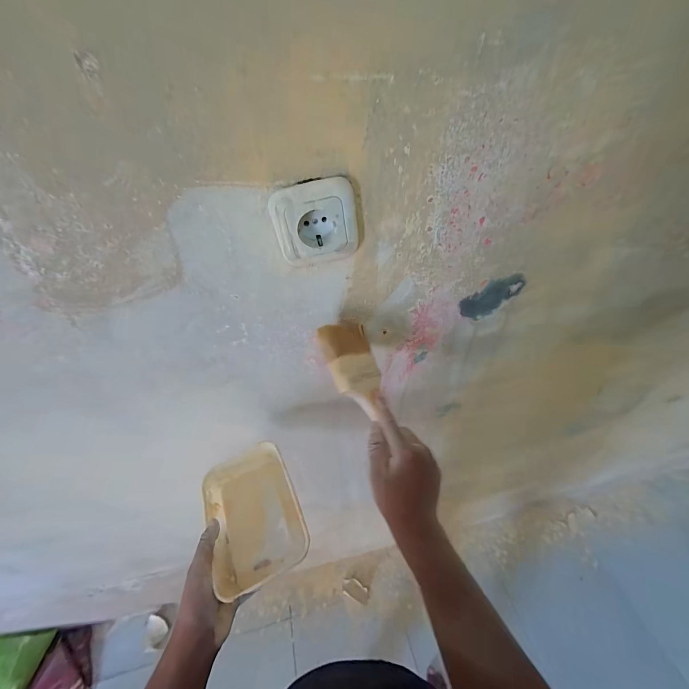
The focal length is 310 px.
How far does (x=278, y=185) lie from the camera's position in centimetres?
28.7

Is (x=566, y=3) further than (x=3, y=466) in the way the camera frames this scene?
No

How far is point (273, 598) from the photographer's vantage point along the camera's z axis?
122.0cm

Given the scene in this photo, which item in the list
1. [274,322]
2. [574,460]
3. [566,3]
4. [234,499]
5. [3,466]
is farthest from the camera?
[574,460]

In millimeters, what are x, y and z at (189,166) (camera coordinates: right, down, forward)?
(-131, -150, 263)

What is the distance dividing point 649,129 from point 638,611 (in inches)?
60.74

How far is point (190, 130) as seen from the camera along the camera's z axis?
0.812 ft

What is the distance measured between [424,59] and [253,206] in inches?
7.18

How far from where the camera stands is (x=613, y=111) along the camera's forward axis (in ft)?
0.984

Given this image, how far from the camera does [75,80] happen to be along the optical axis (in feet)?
0.697

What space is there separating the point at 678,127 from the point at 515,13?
0.239 metres

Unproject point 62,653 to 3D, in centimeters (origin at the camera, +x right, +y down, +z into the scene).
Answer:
(-98.5, 107.8, 109.1)

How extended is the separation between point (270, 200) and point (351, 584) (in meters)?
1.394

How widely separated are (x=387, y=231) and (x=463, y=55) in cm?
14.9

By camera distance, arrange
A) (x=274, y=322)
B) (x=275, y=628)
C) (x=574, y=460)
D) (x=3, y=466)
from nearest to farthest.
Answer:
(x=274, y=322) → (x=3, y=466) → (x=275, y=628) → (x=574, y=460)

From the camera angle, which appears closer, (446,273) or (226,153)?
(226,153)

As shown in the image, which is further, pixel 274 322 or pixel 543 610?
pixel 543 610

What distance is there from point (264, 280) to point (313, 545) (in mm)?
1008

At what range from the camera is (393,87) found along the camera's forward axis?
25.4 centimetres

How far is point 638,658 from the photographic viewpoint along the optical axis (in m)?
1.018

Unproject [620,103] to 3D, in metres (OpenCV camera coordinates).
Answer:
(0.261, -0.228, 0.296)

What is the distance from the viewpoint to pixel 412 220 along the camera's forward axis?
338 millimetres

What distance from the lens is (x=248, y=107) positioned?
0.804ft
